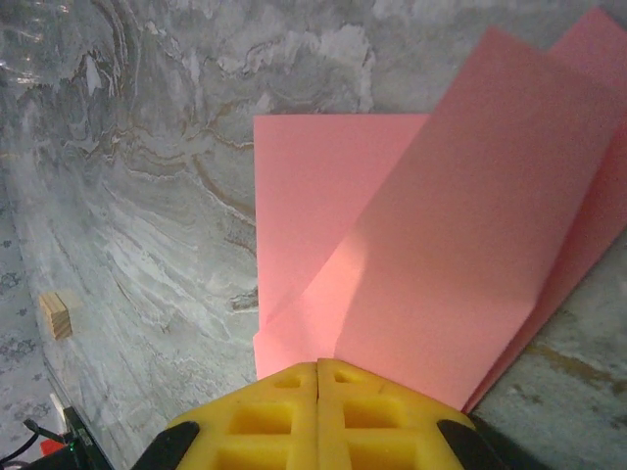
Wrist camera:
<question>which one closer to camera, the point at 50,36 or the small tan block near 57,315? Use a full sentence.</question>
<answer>Between the point at 50,36 and the small tan block near 57,315, the one more in the foreground is the point at 50,36.</answer>
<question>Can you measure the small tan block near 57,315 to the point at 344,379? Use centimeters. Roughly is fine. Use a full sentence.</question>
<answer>The 3D distance between the small tan block near 57,315 and the point at 344,379 comes to 38 centimeters.</answer>
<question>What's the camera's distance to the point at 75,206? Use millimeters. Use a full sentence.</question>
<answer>The z-distance from the camera to the point at 75,206 is 262 millimeters.</answer>
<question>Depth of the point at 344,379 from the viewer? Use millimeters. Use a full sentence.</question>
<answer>Seen from the camera, the point at 344,379 lies at a depth of 82 millimeters.</answer>
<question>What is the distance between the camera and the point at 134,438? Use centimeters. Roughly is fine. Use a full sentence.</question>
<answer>Seen from the camera, the point at 134,438 lies at a depth of 27 centimeters.</answer>
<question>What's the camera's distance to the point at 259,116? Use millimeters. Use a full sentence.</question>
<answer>The point at 259,116 has a depth from the camera of 96 millimeters.</answer>
